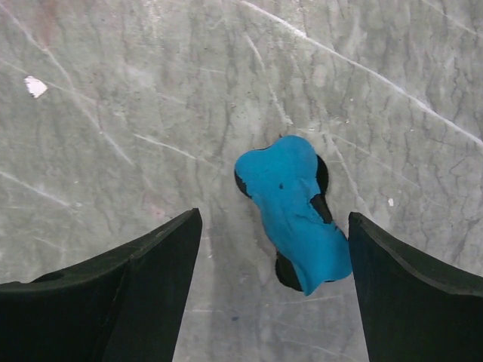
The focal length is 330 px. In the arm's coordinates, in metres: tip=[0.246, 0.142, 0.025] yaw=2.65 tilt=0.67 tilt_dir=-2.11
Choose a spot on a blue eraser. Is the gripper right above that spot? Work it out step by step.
Blue eraser: pixel (295, 205)
Spot straight below the gripper: (271, 220)
Gap right in the picture ≈ 0.011 m
Gap up in the picture ≈ 0.007 m
Picture right, in the arm's axes = (cos(yaw), sin(yaw)) = (cos(2.65), sin(2.65)) = (-0.882, 0.472)
Picture up, in the arm's axes = (-sin(yaw), cos(yaw)) = (-0.472, -0.882)
Move = gap right × picture right + gap up × picture up = 0.011 × (-0.882, 0.472) + 0.007 × (-0.472, -0.882) = (-0.013, -0.001) m
Goal = tip + move = (0.246, 0.142) + (-0.013, -0.001) = (0.233, 0.141) m
Distance to move = √((-0.013)² + (-0.001)²) = 0.013 m
Lined up (within 0.02 m)? 0.013 < 0.02, so yes
